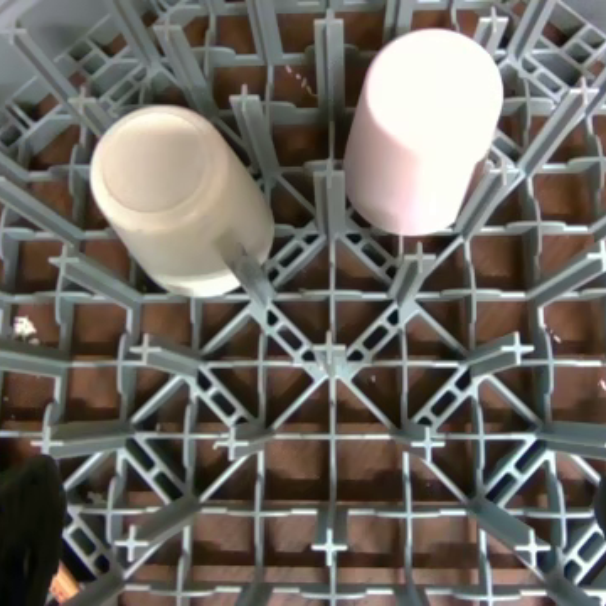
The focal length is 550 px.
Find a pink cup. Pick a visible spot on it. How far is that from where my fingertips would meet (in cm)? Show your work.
Where the fingertips would meet: at (322, 501), depth ≈ 9.5 cm
Pink cup: at (426, 115), depth ≈ 22.0 cm
Ahead = object depth - fingertip depth = 22.0 - 9.5 = 12.5 cm
Right of the fingertips ≈ 4.2 cm
Down from the fingertips ≈ -10.9 cm
Total distance = √(ahead² + right² + down²) = √(12.5² + 4.2² + (-10.9)²) = 17.1 cm
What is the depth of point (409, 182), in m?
0.242
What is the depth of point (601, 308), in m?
0.299
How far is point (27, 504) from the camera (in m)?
0.084
